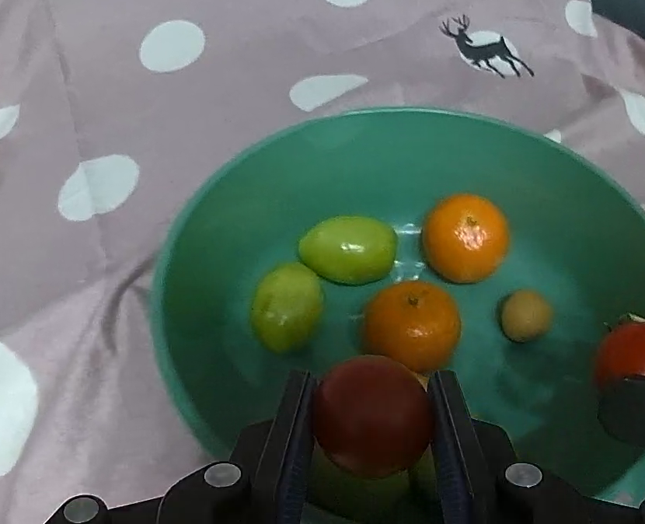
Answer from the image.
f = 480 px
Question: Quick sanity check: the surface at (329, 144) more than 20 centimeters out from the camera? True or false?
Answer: True

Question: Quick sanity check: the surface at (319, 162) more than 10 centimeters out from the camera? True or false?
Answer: True

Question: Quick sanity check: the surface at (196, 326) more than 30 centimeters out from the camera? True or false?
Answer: False

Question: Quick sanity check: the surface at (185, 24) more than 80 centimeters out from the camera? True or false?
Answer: False

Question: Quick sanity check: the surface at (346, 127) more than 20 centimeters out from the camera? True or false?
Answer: True

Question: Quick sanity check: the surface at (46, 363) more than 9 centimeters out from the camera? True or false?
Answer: True

